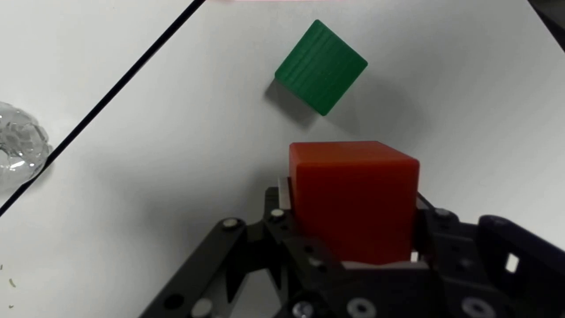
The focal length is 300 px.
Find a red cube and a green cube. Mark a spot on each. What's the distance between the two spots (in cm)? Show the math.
Red cube: at (353, 199), depth ~ 13.0 cm
Green cube: at (322, 67), depth ~ 21.8 cm
Gap in the image plane ~ 8.3 cm
Depth gap = 21.8 - 13.0 = 8.8 cm
Total distance = sqrt(gap in the image plane**2 + depth gap**2) = sqrt(8.3**2 + 8.8**2) = 12.1 cm
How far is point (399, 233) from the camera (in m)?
0.135
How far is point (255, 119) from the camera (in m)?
0.276
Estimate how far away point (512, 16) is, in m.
0.255
